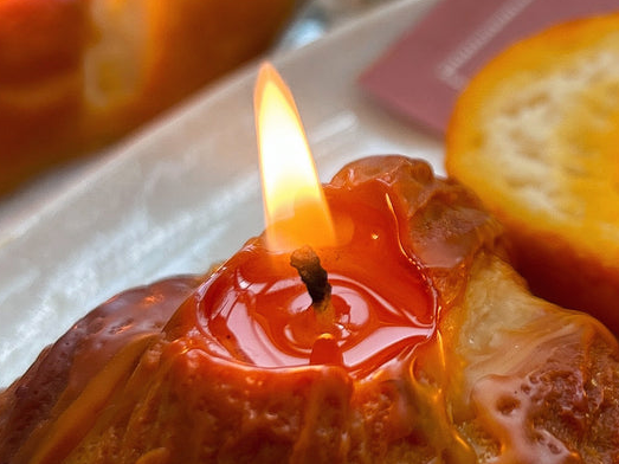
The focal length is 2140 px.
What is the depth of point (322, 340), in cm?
23.1
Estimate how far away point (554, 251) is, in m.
0.283
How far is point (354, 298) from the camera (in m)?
0.237
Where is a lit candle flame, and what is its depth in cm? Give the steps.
Pixel: (288, 171)
Edges: (265, 62), (302, 245)
Apparent size = √((302 − 265)² + (245 − 62)²) = 187 px
Real size ≈ 2.1 cm
Distance = focal length × real size ÷ apparent size = 2140 × 2.1 ÷ 187 = 24.0 cm
